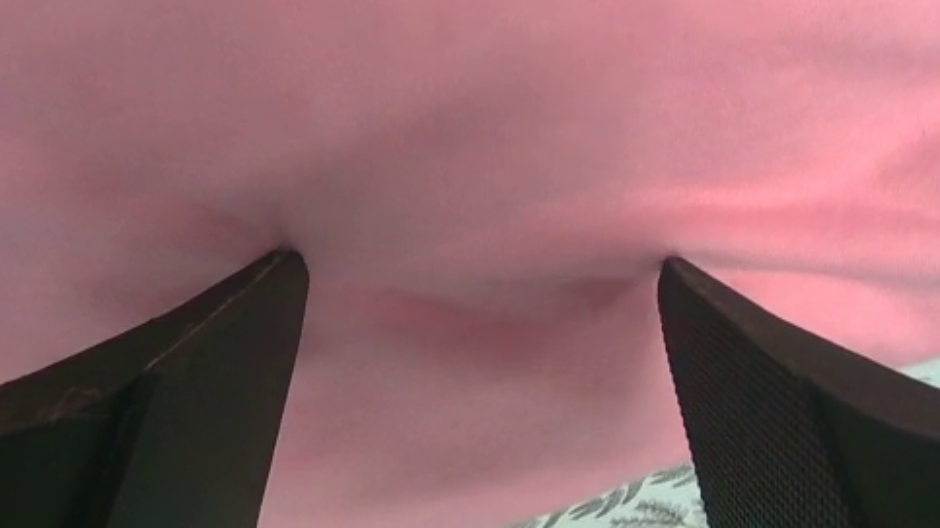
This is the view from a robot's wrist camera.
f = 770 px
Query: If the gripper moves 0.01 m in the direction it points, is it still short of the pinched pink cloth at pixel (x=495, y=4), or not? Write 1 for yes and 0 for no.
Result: 1
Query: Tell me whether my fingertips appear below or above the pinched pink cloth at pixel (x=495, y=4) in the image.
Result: below
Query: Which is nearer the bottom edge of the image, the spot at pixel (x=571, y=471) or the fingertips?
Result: the spot at pixel (x=571, y=471)
